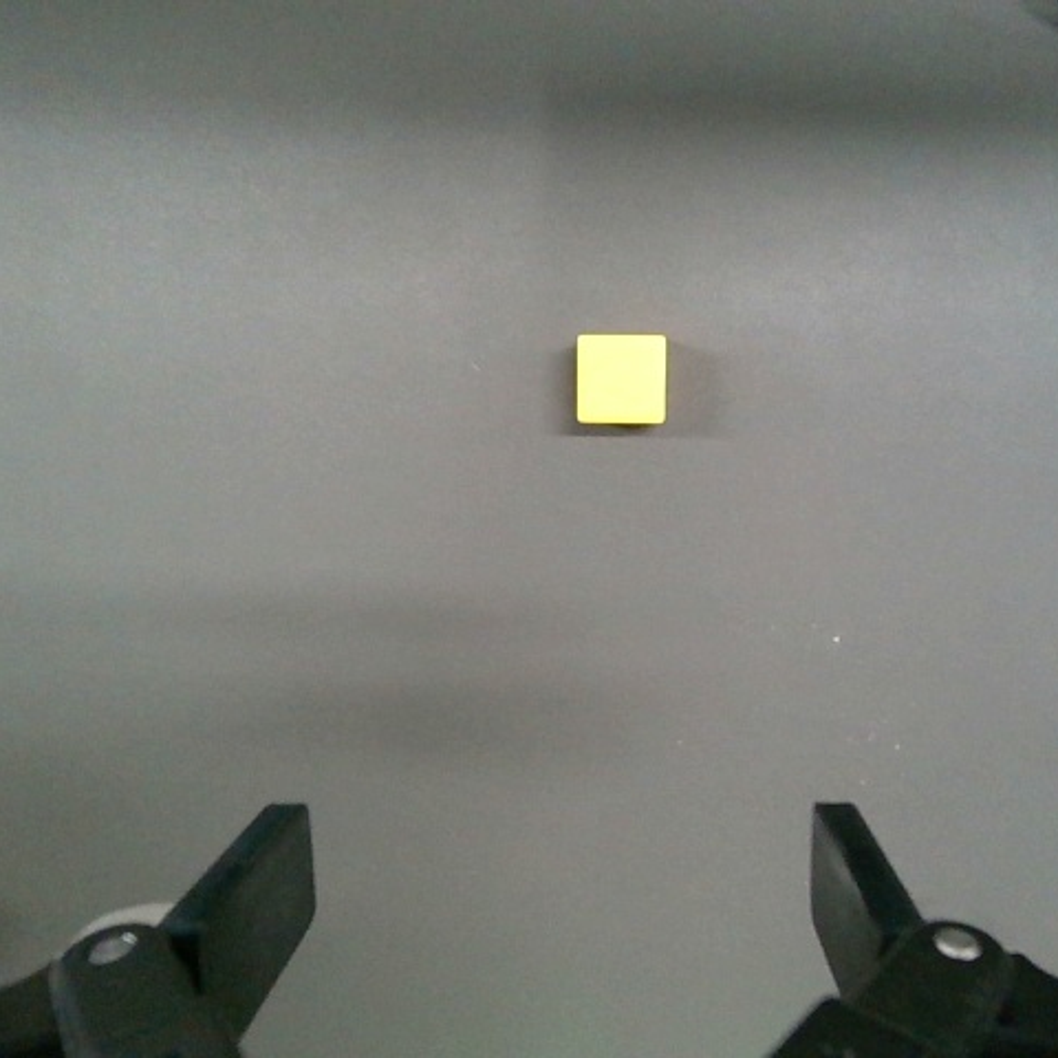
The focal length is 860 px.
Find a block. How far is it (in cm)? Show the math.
Location: (622, 369)
Endpoints: (621, 336), (621, 424)
Size in pixels = 424 - 336 = 88 px
Actual size: about 4.9 cm
Depth = focal length * actual size / size in pixels = 860 * 4.9 / 88 = 47.9 cm
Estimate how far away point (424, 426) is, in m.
0.542
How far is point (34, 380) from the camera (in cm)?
54.9
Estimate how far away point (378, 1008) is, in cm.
62.1
